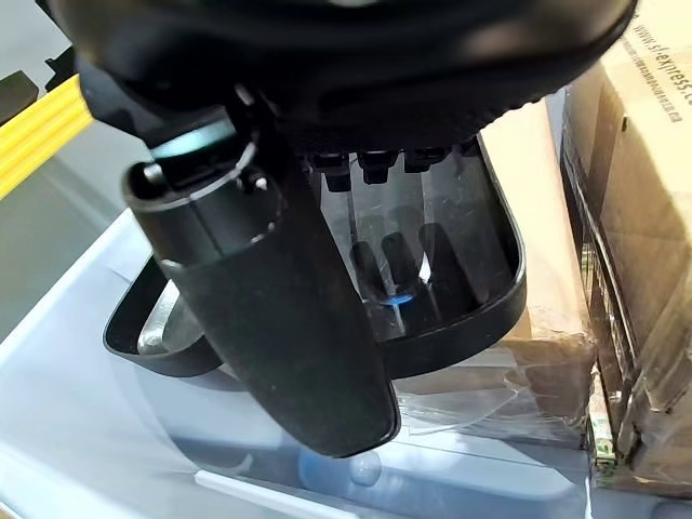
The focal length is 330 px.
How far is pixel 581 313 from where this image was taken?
158 millimetres

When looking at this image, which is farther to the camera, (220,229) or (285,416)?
(285,416)

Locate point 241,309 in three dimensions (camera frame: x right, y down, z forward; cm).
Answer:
(-1.9, 0.7, 6.0)

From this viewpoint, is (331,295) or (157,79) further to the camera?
(331,295)

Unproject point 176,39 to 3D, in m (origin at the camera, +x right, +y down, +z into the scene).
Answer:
(-0.022, -0.030, 0.042)

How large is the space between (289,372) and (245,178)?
0.131 ft

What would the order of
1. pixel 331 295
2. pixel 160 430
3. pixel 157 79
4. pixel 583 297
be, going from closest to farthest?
pixel 157 79 → pixel 331 295 → pixel 583 297 → pixel 160 430

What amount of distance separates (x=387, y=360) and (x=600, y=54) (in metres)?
0.11

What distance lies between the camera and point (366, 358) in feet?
0.25

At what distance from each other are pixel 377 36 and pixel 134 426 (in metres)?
0.30

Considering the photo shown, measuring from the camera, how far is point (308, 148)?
0.212 ft

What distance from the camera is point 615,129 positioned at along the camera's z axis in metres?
0.20

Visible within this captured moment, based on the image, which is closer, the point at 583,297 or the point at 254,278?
the point at 254,278

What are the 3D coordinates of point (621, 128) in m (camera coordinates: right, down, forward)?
(0.169, -0.087, 0.197)

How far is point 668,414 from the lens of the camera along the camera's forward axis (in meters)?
0.14

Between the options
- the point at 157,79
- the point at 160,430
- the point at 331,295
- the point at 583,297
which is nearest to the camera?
the point at 157,79

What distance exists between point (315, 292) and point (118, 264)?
281 millimetres

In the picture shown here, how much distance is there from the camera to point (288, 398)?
0.241 feet

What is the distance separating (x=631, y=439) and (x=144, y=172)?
0.25 meters

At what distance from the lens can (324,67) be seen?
0.05m

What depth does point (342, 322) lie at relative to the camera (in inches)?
2.76

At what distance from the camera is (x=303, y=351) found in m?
0.07
